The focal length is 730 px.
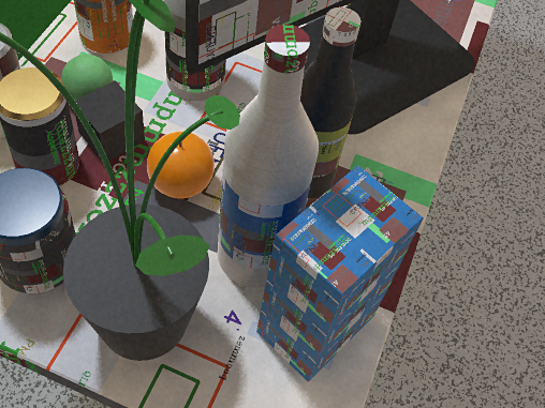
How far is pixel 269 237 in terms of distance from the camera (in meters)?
0.636

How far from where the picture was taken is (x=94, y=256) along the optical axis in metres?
0.601

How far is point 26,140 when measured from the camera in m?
0.681

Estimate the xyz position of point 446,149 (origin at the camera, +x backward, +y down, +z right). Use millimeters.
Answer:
(-835, -63, 200)

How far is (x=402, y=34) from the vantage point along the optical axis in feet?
3.004

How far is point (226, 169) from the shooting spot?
58.9 cm

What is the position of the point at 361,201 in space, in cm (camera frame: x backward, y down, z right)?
(-56.2, -0.2, 6.8)

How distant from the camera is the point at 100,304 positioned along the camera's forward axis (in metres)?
0.578

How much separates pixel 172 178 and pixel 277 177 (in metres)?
0.189

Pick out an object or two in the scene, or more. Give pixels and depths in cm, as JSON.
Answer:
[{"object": "block", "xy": [108, 119], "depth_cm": 74.7}, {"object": "can", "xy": [37, 123], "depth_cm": 66.3}, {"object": "box", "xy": [334, 270], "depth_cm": 52.8}]

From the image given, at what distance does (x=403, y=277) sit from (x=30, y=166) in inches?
15.37

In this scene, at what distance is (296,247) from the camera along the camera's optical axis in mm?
535

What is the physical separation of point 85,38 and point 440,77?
430 mm

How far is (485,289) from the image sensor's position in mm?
1434

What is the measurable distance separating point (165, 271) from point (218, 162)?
0.369 m
